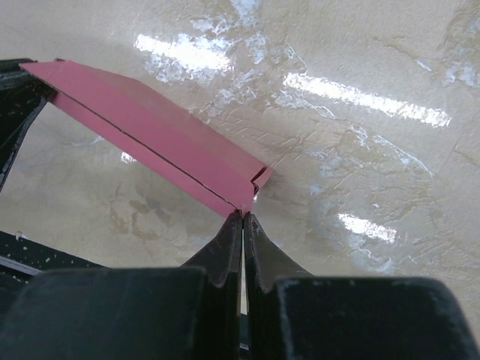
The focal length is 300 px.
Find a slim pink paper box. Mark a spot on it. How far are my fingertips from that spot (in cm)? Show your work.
Where the fingertips would meet: pixel (243, 220), depth: about 14.9 cm
Slim pink paper box: pixel (129, 114), depth: about 15.1 cm
Ahead = object depth - fingertip depth = 15.1 - 14.9 = 0.2 cm
Right of the fingertips: about -5.8 cm
Down from the fingertips: about -5.4 cm
Distance = sqrt(ahead^2 + right^2 + down^2) = sqrt(0.2^2 + (-5.8)^2 + (-5.4)^2) = 7.9 cm
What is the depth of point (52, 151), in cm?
25.7
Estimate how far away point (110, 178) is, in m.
0.252
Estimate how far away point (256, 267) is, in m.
0.080
